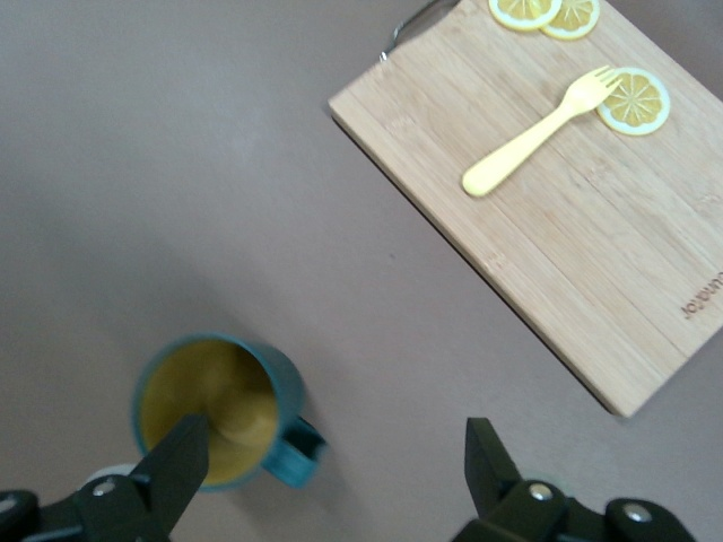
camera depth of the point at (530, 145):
13.3 in.
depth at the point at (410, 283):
13.5 in.
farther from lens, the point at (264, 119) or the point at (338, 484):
The point at (264, 119).
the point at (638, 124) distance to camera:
13.5 in.
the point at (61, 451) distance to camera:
12.8 in.
